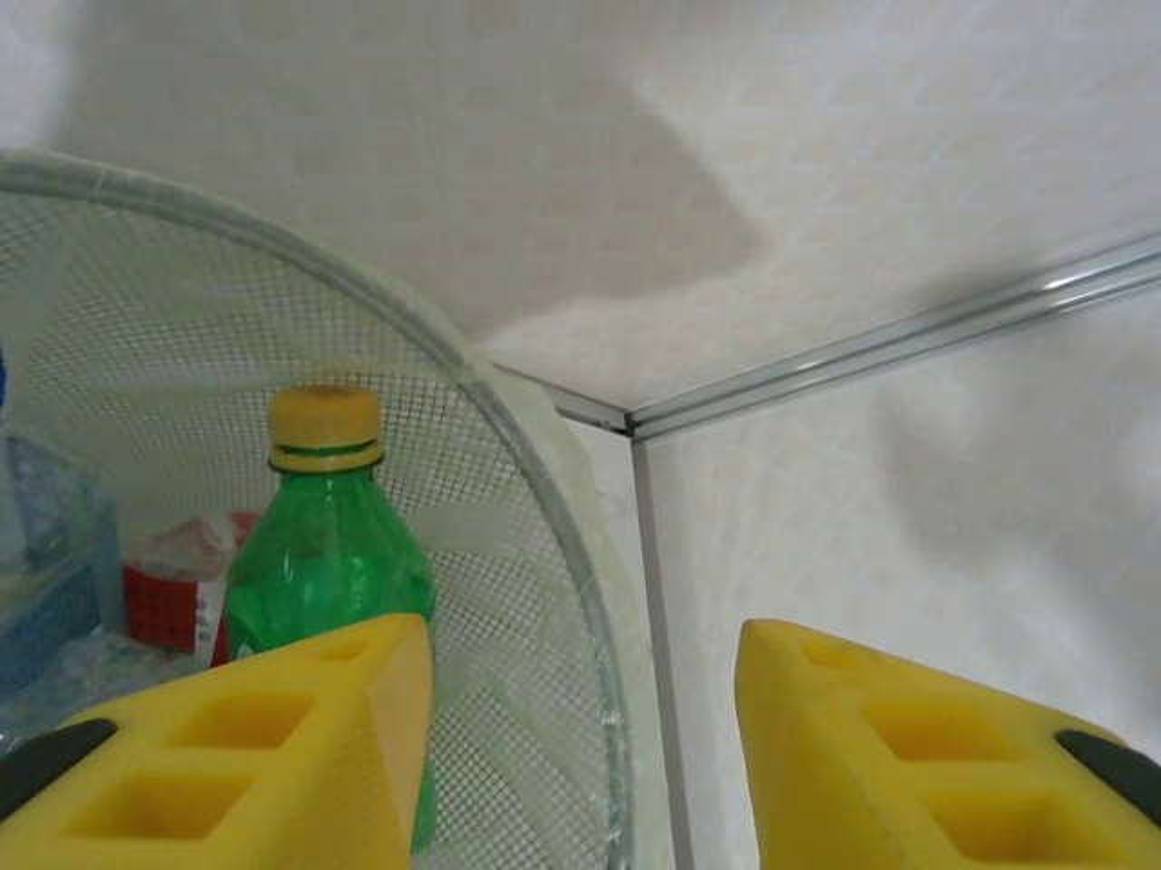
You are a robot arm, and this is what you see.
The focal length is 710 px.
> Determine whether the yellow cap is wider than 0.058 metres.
Nope.
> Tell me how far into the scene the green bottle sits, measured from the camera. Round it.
0.20 metres.
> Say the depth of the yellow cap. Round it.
0.20 metres.
